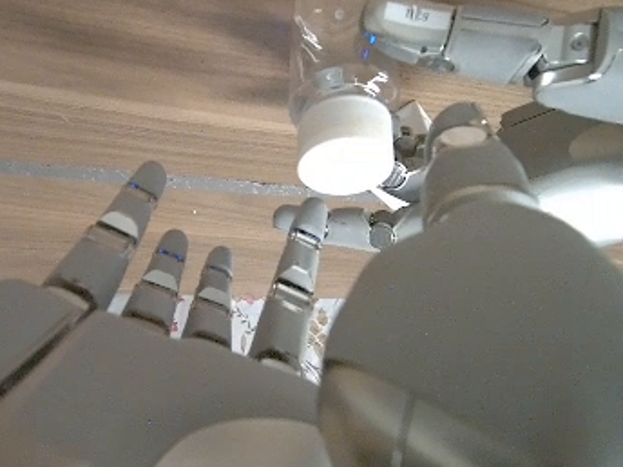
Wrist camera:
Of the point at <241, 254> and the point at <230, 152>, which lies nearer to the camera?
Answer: point at <230, 152>
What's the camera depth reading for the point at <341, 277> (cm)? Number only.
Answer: 61.8
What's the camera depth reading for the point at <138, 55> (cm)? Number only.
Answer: 25.3
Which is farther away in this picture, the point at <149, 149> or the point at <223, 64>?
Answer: point at <149, 149>
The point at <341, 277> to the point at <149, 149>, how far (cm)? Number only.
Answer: 36.8
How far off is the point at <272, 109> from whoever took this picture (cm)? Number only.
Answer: 31.5
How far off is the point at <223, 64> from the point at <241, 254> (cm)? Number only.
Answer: 26.8
